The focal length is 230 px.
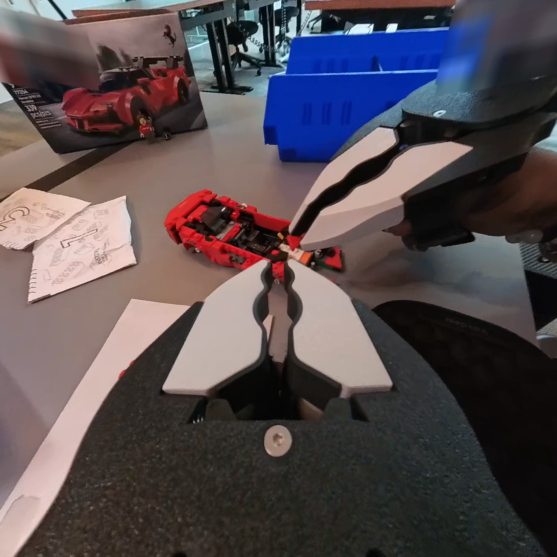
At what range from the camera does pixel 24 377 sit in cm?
17.1

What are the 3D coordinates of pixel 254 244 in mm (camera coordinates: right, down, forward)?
(-24, -34, 234)

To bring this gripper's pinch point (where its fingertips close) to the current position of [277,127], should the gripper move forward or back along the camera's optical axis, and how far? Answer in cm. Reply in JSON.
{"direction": "forward", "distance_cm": 16.2}

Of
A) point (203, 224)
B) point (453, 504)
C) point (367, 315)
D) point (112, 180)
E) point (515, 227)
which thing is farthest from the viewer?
point (112, 180)

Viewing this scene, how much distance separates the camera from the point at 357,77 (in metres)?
0.254

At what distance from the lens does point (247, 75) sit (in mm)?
3122

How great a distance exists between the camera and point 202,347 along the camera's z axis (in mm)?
76

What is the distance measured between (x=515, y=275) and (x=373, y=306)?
131 mm

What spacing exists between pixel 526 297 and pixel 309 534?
24.9cm

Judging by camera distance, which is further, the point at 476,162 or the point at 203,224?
the point at 203,224

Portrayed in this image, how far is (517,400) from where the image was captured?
130 millimetres

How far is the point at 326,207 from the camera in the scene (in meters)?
0.131

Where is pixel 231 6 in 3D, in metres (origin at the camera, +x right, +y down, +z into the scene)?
(-0.426, -2.440, 2.097)

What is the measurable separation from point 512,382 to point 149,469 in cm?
18.6

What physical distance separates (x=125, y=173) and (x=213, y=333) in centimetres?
38.3

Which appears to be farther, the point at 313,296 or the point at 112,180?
the point at 112,180

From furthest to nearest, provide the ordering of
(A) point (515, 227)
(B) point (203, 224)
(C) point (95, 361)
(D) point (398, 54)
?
1. (D) point (398, 54)
2. (B) point (203, 224)
3. (C) point (95, 361)
4. (A) point (515, 227)

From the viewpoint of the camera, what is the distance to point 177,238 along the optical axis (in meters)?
0.234

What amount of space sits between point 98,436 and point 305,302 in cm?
7.2

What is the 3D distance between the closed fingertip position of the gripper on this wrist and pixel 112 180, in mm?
341

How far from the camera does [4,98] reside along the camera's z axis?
3042 mm

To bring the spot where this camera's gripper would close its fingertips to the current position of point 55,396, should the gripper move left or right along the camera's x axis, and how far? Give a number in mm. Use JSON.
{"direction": "left", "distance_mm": 154}

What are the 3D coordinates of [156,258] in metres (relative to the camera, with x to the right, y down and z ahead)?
(-0.125, -0.021, 0.239)

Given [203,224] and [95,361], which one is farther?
[203,224]

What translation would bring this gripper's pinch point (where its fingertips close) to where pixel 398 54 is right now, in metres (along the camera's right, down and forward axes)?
(0.197, -0.357, 0.238)

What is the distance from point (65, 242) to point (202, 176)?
182 mm

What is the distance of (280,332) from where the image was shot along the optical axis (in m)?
0.183
